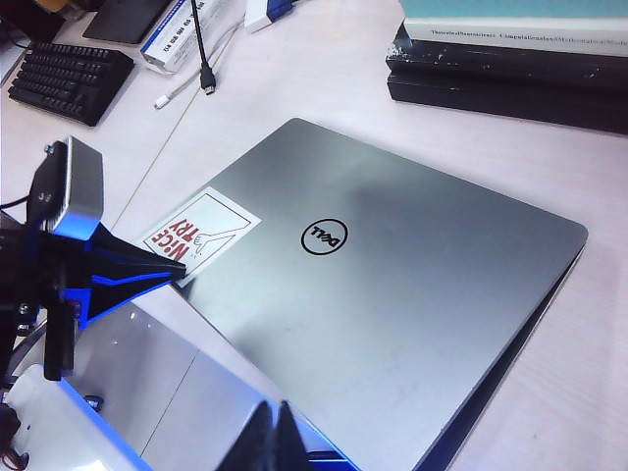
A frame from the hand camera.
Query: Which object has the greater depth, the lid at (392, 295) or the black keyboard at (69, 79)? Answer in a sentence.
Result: Comparing how far the lid at (392, 295) and the black keyboard at (69, 79) are from the camera, the farther is the black keyboard.
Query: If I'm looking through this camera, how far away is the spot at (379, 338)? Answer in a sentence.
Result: The image puts the spot at (379, 338) at a depth of 0.309 meters.
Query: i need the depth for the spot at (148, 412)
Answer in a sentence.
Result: In camera coordinates, the spot at (148, 412) has a depth of 0.542 meters.
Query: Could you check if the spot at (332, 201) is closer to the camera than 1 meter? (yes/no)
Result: yes
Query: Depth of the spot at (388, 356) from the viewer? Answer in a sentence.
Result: The camera sees the spot at (388, 356) at a depth of 0.299 meters.
